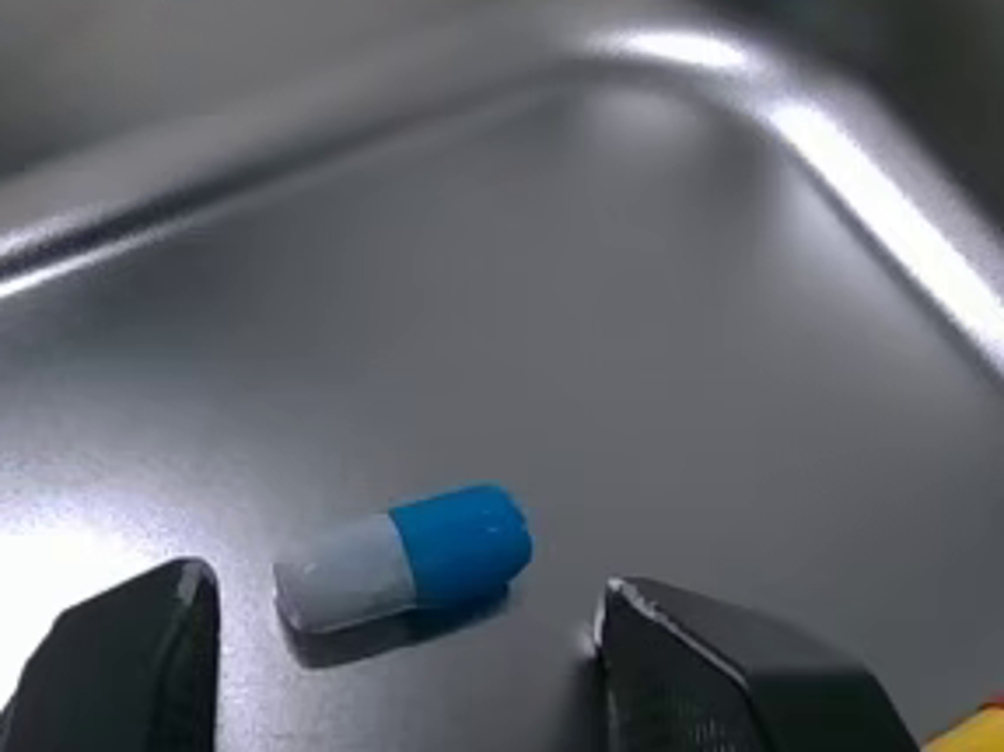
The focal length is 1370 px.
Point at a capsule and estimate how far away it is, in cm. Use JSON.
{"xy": [449, 550], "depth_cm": 10.5}
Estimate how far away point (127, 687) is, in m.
0.075
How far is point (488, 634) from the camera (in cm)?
11.3
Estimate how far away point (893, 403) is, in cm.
13.0
